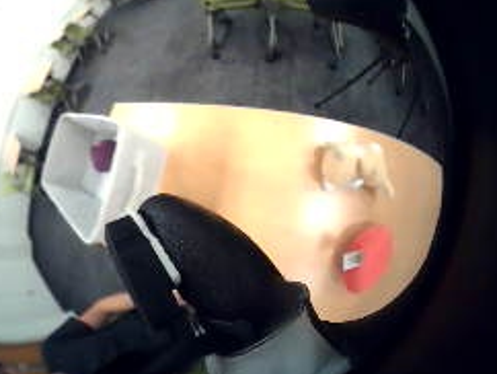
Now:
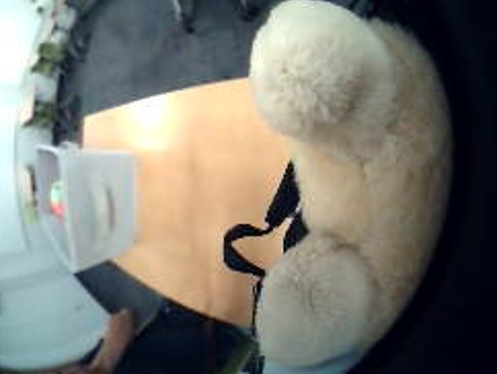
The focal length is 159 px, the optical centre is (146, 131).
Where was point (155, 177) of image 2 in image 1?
[183, 168]
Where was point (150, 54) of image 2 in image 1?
[173, 66]
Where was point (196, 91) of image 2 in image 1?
[234, 107]
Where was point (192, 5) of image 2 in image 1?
[223, 33]
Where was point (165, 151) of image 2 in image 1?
[198, 147]
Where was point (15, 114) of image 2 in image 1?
[23, 80]
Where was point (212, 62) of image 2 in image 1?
[228, 90]
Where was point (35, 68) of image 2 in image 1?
[56, 45]
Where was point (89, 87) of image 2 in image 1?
[103, 79]
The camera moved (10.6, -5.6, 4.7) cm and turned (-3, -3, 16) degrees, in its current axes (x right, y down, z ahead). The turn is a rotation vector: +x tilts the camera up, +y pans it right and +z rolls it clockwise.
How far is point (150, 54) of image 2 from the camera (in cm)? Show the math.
In image 1: (173, 66)
Lens distortion: too large to triangulate
Depth ~ 143.5 cm
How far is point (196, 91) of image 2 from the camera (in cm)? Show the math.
In image 1: (234, 107)
Lens distortion: too large to triangulate
Depth ~ 27.4 cm
